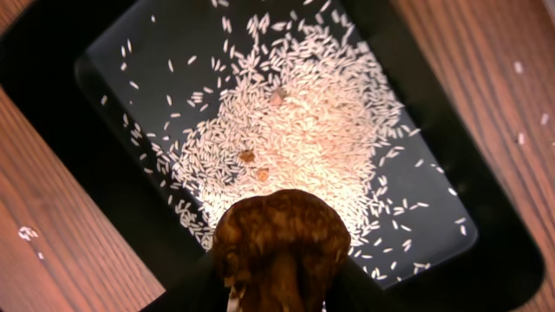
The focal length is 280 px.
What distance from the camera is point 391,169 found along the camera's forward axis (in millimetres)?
175

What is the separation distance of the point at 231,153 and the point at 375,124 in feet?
0.301

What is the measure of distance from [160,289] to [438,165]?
0.728ft

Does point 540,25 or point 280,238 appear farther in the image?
point 540,25

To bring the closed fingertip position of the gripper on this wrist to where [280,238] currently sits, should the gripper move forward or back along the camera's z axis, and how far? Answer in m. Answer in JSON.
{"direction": "back", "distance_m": 0.017}

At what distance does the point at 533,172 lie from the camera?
0.551 feet

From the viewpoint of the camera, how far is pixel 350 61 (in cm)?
16.3

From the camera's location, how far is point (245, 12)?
16.5 centimetres

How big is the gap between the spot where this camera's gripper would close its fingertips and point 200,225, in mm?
121

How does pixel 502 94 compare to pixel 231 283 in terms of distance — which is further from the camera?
pixel 502 94

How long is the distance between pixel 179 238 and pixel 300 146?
0.110 m

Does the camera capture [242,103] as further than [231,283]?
Yes

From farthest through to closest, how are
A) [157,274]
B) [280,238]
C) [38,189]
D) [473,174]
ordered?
[38,189] → [157,274] → [473,174] → [280,238]

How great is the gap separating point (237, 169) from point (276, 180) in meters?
0.027

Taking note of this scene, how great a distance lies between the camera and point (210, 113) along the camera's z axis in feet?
0.593

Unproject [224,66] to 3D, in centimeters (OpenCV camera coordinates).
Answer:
(-3.4, -5.6, 17.3)

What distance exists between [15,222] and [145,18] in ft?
0.643

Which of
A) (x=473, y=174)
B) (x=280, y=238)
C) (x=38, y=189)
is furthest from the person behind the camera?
(x=38, y=189)

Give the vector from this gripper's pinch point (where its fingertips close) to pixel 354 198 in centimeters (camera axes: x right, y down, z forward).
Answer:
(5.0, -0.7, 8.6)

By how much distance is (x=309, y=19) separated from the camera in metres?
0.161

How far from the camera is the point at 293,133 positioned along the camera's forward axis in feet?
0.578

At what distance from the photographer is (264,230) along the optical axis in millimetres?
79

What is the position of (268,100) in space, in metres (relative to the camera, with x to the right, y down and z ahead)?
(-0.006, -0.035, 0.174)

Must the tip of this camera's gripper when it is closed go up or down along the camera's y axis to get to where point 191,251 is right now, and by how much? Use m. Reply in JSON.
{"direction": "down", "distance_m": 0.035}

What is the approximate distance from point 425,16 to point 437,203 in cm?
11.2

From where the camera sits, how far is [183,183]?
19.5 cm

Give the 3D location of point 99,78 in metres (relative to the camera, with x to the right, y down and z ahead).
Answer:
(-0.119, -0.052, 0.185)
